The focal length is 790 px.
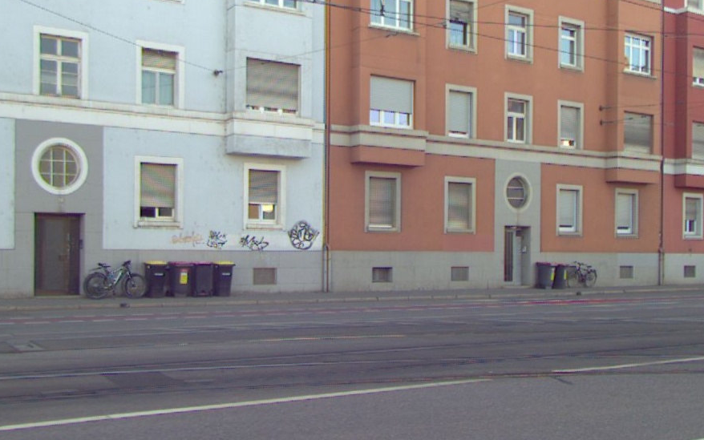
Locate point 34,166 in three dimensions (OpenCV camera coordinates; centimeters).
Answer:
(-911, -147, 2221)

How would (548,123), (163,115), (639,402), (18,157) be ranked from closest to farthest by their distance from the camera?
1. (639,402)
2. (18,157)
3. (163,115)
4. (548,123)

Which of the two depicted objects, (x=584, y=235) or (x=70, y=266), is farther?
(x=584, y=235)

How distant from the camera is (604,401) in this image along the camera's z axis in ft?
24.2

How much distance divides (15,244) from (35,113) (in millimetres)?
3612

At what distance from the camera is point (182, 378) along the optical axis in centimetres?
814

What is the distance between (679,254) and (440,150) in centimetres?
1497

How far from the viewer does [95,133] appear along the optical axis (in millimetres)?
23054

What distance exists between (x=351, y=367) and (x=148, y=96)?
17.4m

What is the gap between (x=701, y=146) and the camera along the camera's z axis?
38522 millimetres

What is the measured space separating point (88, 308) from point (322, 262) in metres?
9.38

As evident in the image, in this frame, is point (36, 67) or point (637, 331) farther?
point (36, 67)

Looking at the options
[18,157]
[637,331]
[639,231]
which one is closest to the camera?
[637,331]

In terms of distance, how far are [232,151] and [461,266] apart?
10.4 metres

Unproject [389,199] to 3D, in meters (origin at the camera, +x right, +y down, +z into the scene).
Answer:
(1.34, -0.71, 29.10)

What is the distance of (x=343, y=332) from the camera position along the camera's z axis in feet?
42.6

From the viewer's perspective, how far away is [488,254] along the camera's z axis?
31.6 meters

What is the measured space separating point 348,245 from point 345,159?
2.92m

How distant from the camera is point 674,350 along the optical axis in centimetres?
1125

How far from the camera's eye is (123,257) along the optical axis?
76.7 feet

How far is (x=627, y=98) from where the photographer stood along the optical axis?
1393 inches

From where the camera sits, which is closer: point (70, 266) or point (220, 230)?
point (70, 266)

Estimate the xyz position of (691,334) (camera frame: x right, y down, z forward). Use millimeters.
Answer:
(5548, 1819, 13206)
